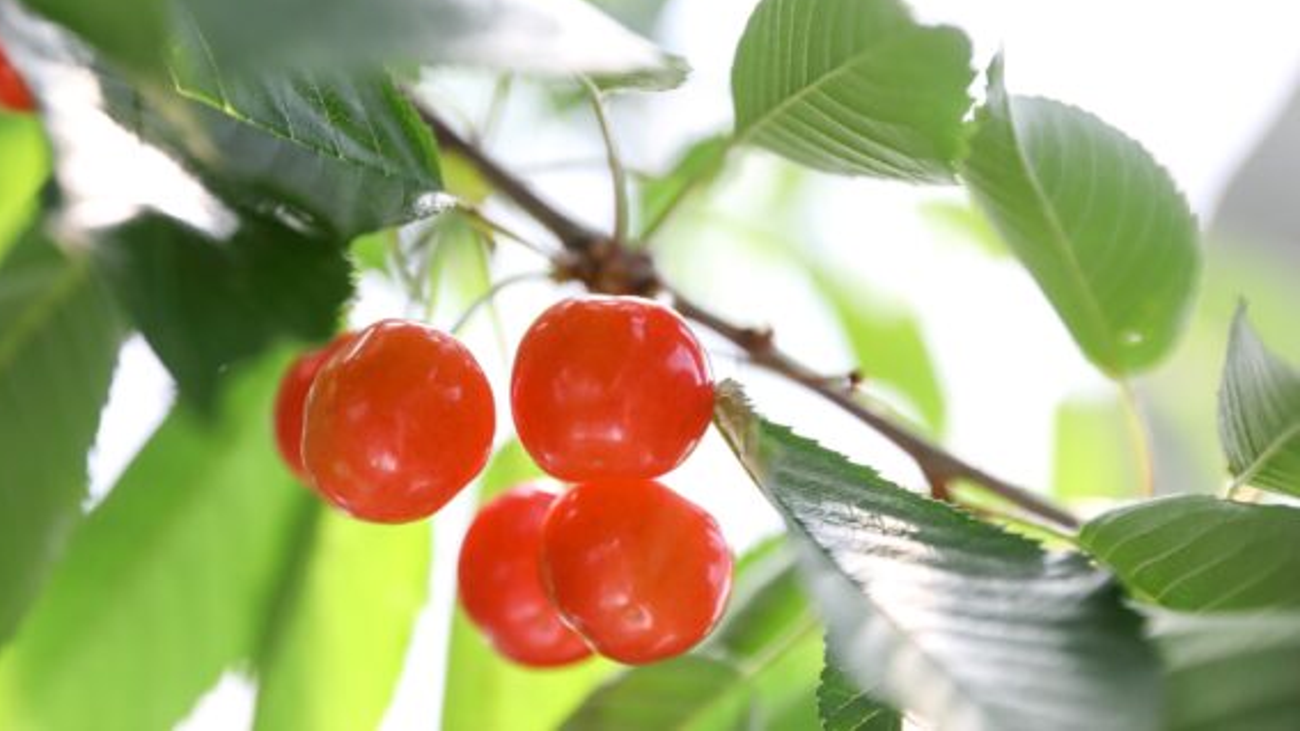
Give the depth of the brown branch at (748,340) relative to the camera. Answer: approx. 32 centimeters
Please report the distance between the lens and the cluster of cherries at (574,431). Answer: approx. 28 centimeters
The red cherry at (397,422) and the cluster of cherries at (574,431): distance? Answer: approx. 2 centimeters
